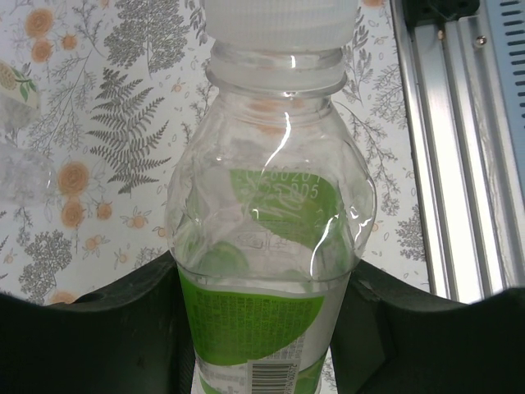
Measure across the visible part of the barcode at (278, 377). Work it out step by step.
Physical size ~ 1.6 cm
Edge pixels: (248, 377), (296, 377)
Apparent size = 296 - 248 = 48 px
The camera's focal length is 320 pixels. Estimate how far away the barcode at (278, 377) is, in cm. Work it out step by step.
Distance from the camera = focal length * physical size / apparent size = 320 * 1.6 / 48 = 10.7 cm
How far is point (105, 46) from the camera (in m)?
0.389
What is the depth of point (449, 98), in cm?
32.2
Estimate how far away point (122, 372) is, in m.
0.064
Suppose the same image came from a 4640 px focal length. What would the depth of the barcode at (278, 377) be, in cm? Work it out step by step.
Distance from the camera = focal length * physical size / apparent size = 4640 * 1.6 / 48 = 154.7 cm
